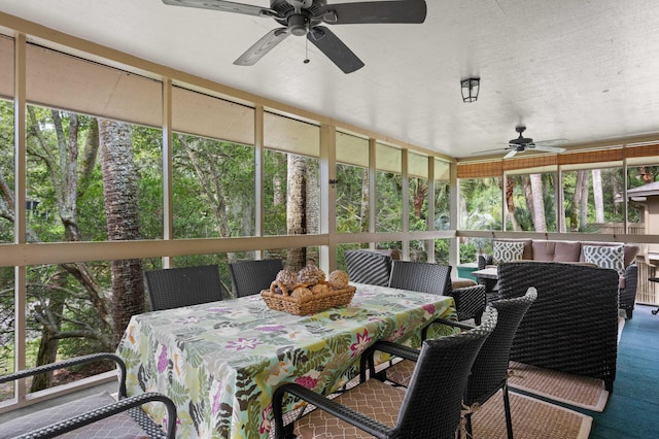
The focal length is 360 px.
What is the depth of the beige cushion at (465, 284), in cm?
435.5
